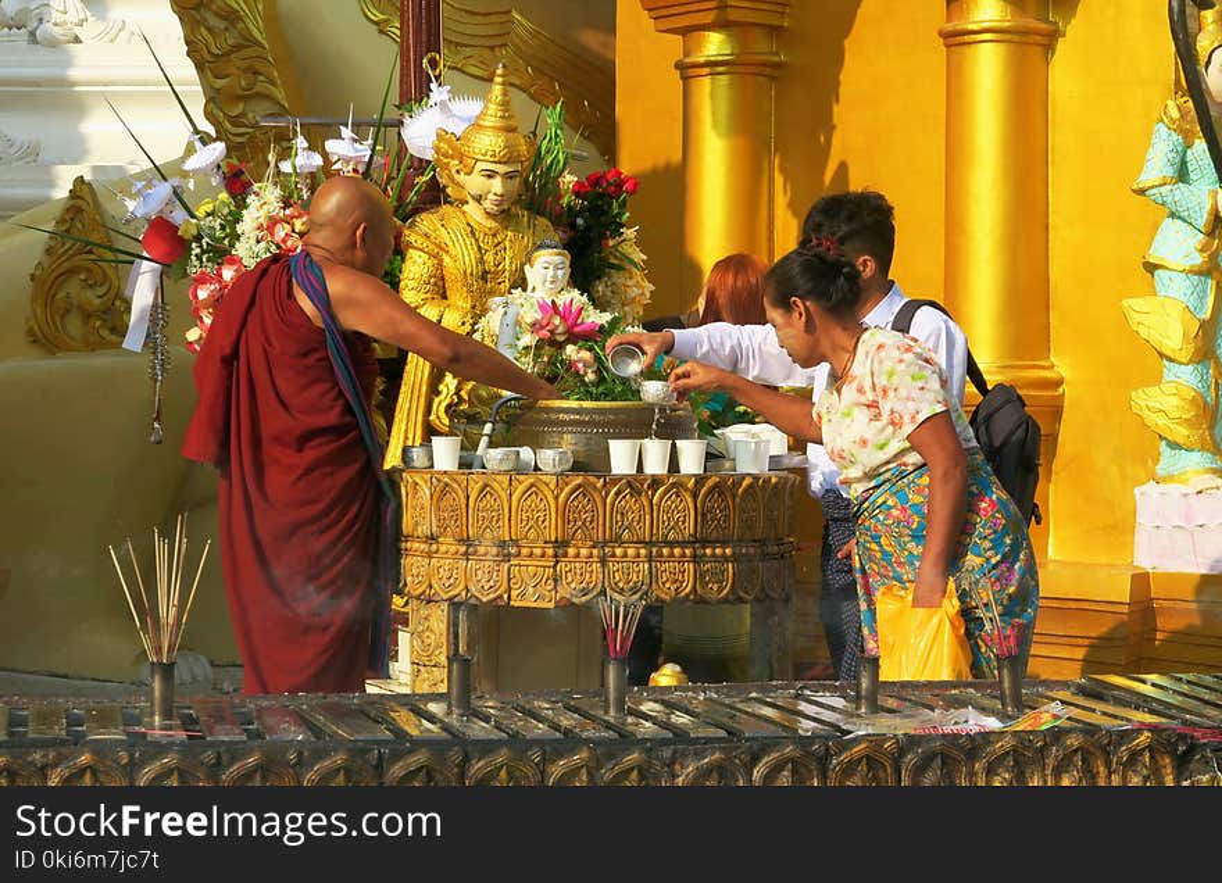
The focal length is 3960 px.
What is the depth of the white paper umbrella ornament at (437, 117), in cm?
981.5
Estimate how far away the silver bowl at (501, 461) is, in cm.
821.5
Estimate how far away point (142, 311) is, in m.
10.172
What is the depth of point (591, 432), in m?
8.444
